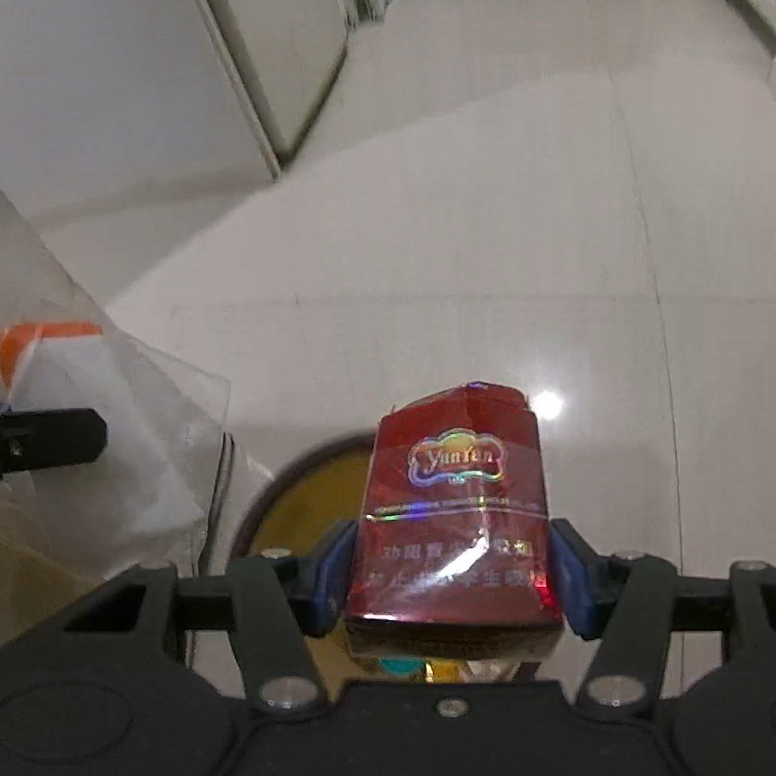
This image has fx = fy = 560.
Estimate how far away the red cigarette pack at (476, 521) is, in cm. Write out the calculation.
Real size ≈ 4.7 cm
Edges: (360, 520), (548, 522)
Size in pixels = √((548 − 360)² + (522 − 520)²) = 188 px
Depth = focal length × real size ÷ size in pixels = 560 × 4.7 ÷ 188 = 14.0 cm
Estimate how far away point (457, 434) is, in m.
0.154
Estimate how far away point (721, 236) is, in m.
0.812
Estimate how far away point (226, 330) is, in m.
0.848
